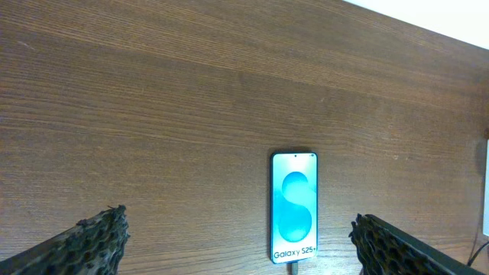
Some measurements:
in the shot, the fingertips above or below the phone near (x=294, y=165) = below
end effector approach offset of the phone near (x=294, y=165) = 23.4 centimetres
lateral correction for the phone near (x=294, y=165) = right
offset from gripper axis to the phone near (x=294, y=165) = 7.2 centimetres to the right / 12.1 centimetres down
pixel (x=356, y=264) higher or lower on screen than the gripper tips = lower
